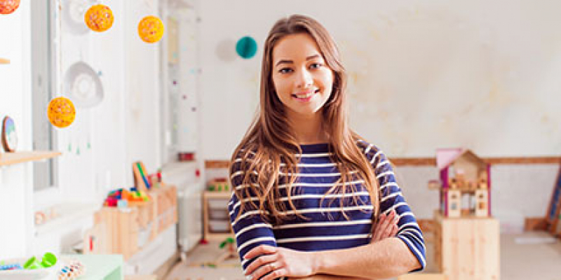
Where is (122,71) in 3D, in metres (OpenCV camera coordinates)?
(-0.97, -0.42, 3.85)

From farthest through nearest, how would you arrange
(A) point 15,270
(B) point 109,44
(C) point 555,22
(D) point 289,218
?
(C) point 555,22
(B) point 109,44
(A) point 15,270
(D) point 289,218

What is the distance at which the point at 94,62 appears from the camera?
3.68 metres

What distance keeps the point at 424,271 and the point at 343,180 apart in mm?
3459

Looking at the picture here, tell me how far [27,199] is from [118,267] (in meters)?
0.46

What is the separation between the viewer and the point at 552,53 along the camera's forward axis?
5875 mm

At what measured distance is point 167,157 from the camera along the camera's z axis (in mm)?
5453

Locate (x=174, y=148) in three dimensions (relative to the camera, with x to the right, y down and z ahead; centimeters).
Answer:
(-96, 8, 563)

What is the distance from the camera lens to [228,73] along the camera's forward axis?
604 cm

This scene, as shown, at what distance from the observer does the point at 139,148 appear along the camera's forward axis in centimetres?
424

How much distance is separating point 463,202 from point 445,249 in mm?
1788

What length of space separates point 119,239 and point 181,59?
2601 millimetres

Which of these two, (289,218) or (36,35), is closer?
(289,218)

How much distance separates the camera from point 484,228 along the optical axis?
4.15 m

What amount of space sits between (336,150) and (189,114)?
4432mm

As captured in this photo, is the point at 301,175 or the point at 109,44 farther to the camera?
the point at 109,44

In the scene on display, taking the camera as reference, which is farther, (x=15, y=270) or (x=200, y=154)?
(x=200, y=154)

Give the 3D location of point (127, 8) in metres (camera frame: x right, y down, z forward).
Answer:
(-0.96, -0.83, 3.93)

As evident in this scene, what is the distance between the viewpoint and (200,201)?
5.72 meters

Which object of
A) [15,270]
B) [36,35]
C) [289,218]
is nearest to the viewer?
[289,218]

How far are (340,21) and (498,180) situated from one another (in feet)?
6.99

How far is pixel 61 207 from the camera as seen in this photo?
3336 mm

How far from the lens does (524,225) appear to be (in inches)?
234
